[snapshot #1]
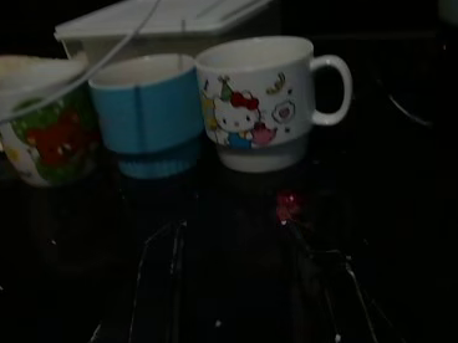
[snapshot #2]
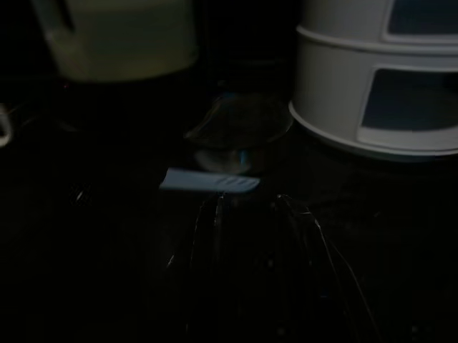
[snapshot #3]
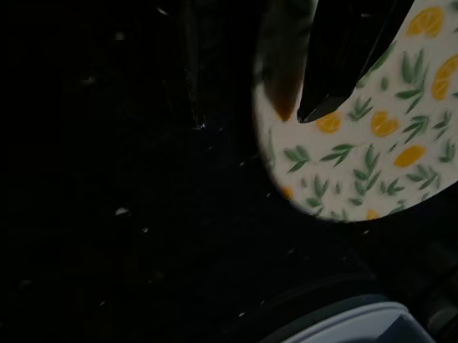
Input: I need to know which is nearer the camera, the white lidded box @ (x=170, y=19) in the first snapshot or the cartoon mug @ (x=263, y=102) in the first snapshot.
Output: the cartoon mug
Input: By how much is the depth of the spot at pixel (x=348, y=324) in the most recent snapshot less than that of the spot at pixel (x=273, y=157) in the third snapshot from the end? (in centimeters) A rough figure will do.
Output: 11 centimeters
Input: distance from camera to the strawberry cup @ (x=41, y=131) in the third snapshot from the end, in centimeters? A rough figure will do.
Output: ~37 centimeters
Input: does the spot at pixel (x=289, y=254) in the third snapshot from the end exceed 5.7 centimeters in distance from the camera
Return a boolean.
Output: true
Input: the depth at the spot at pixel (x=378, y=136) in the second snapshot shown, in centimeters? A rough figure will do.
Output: ~30 centimeters
